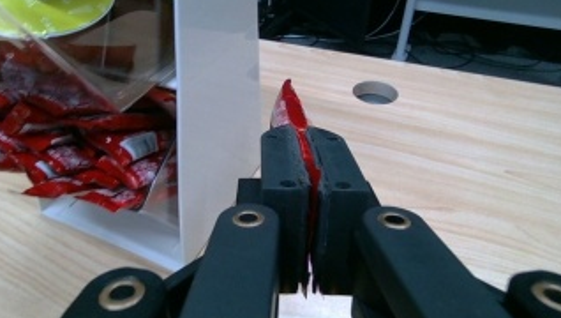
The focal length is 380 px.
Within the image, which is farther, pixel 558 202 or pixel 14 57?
pixel 558 202

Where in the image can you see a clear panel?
[53,48]

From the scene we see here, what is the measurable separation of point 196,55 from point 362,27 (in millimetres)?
1488

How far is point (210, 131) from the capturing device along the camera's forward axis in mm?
238

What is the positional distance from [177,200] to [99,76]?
107 millimetres

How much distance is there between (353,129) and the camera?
0.380 m

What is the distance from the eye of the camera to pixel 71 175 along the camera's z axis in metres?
0.203

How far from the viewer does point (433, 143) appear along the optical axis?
36.2 cm

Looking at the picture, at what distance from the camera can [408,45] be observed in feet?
6.204

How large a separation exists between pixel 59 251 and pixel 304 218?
0.259 metres

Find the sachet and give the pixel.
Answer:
(288, 119)

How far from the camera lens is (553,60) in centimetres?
182.9

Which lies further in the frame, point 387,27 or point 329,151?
point 387,27

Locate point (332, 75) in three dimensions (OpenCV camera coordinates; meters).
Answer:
(0.062, -0.101, 0.460)

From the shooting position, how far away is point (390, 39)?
1.905 m

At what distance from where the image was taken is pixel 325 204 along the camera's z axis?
0.263 ft

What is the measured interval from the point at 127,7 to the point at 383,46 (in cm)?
186.1

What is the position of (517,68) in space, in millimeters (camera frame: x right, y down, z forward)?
(1076, -414, 1755)

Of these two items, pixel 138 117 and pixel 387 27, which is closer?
pixel 138 117
